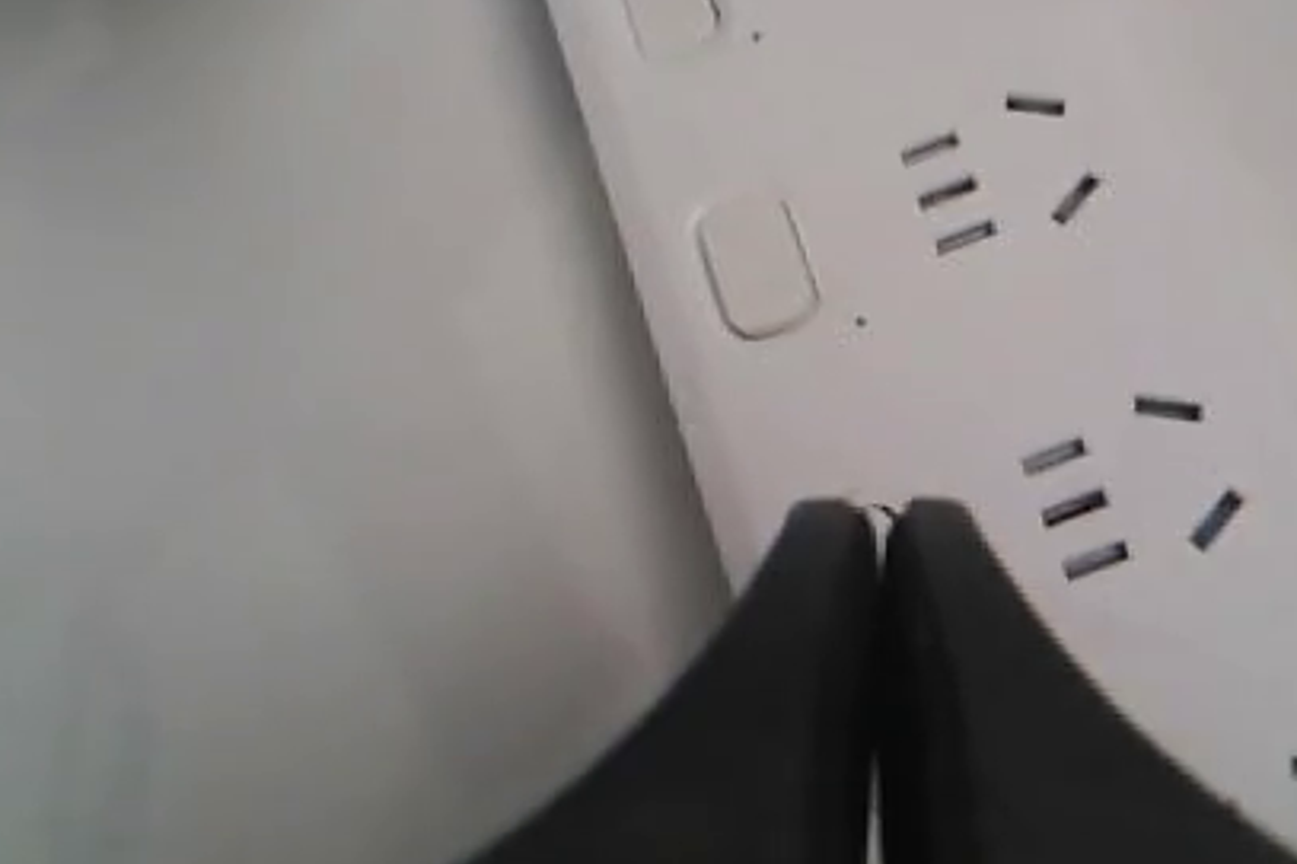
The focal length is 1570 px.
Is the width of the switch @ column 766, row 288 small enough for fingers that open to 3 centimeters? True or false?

true

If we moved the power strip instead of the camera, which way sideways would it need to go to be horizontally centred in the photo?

left

